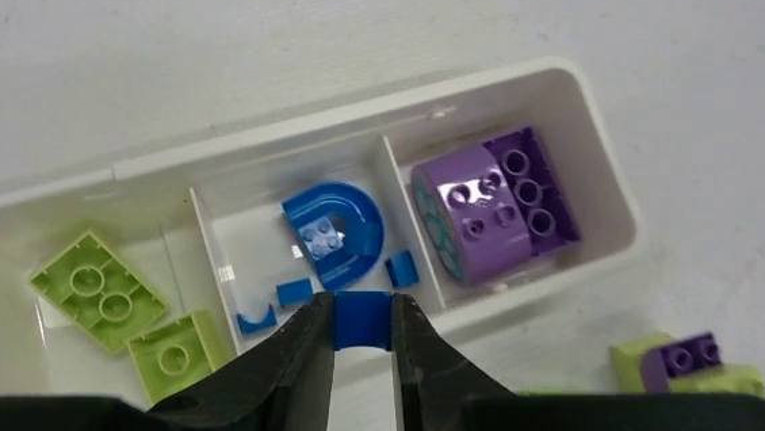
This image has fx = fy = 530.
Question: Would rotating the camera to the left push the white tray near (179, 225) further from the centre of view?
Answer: no

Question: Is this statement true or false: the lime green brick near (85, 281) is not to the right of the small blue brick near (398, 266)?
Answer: true

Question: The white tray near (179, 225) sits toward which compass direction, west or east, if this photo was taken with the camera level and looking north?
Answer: west

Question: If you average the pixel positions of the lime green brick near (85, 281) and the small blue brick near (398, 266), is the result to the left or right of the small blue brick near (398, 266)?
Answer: left

